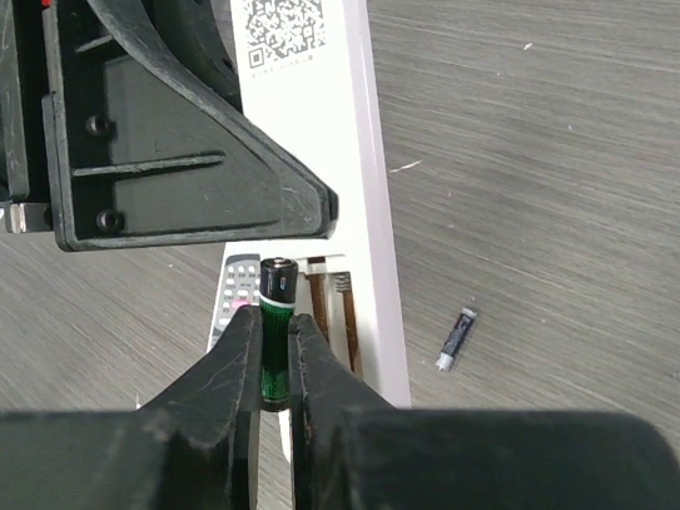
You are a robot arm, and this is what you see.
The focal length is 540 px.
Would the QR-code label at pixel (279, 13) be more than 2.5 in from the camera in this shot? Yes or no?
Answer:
Yes
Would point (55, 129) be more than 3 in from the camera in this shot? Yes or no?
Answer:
Yes
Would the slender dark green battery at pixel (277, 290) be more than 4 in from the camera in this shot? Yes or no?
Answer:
Yes
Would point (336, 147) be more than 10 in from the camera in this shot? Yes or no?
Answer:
No
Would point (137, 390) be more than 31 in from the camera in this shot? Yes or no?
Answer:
No
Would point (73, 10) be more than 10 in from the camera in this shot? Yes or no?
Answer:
No
